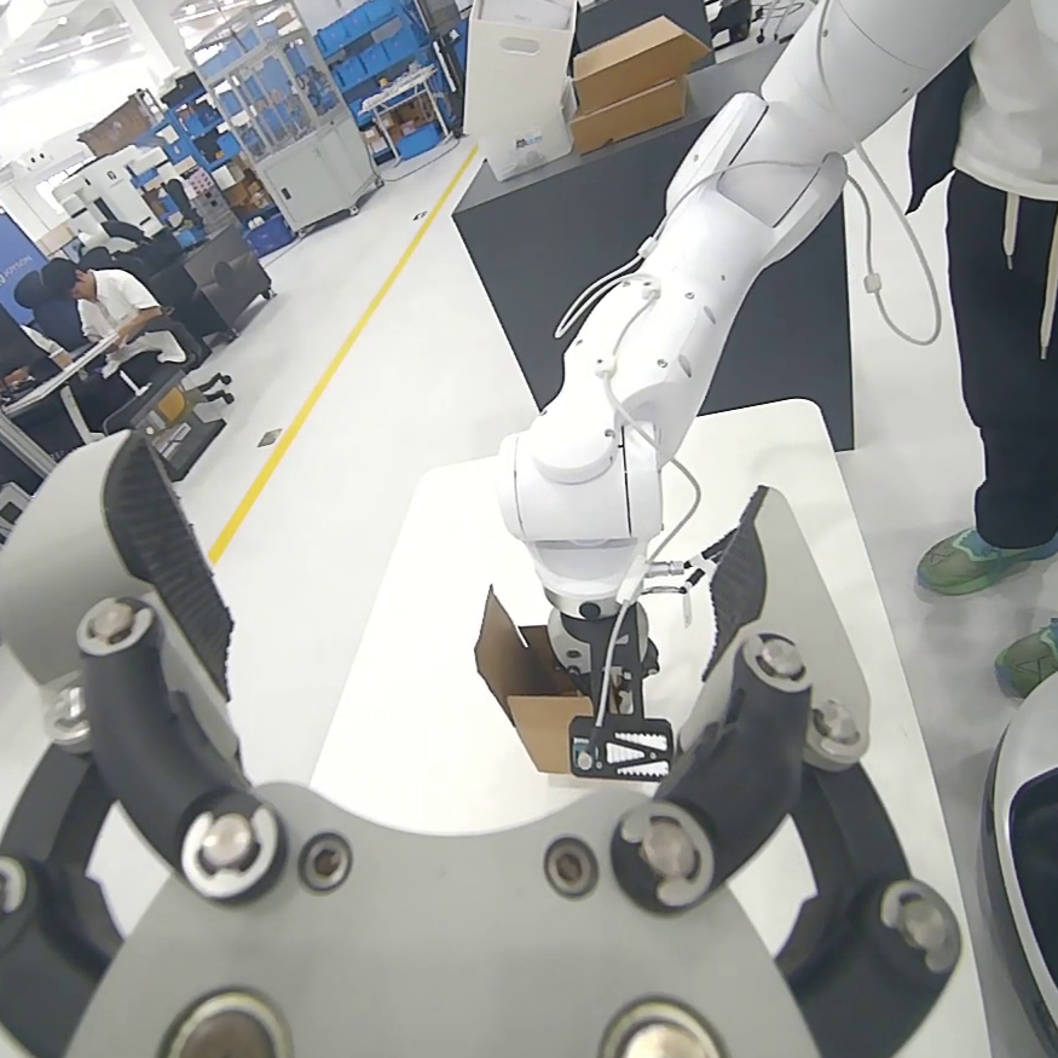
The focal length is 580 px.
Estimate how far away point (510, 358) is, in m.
2.526
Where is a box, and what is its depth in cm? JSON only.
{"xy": [652, 52], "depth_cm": 103.4}
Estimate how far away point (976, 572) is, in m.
1.063
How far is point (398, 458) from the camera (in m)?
2.333
